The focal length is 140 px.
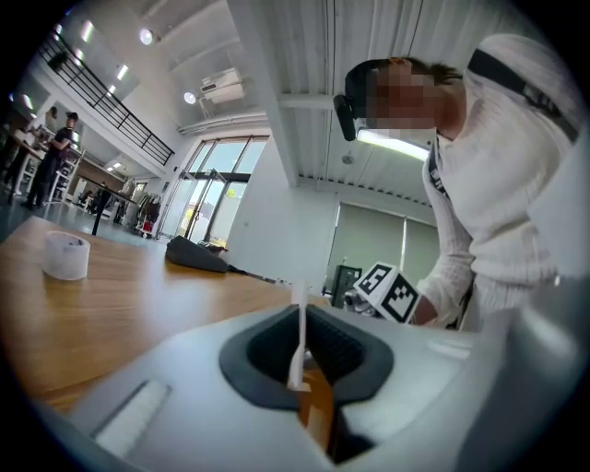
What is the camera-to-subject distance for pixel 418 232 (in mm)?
2853

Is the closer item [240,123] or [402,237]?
[402,237]

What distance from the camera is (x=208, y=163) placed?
4.086 metres

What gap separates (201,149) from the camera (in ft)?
13.934

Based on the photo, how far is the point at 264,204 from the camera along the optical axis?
322.5cm

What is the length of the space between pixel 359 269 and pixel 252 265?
2198 mm

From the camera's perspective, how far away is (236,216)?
3217 millimetres

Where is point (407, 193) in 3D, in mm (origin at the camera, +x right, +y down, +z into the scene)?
(2506, -1000, 2672)

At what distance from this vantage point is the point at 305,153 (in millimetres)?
2449

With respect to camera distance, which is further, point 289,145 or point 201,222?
point 201,222

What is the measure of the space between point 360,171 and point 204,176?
4621mm

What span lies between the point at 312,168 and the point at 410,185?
215.9 cm

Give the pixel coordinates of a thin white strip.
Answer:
[300, 318]

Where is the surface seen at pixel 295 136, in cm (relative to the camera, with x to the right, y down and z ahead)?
(-5.3, -171.5, 210.2)

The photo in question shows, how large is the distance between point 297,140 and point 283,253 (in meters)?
2.239

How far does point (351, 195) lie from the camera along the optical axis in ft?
10.061

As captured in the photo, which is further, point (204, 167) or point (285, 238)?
point (204, 167)

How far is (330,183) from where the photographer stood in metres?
3.146
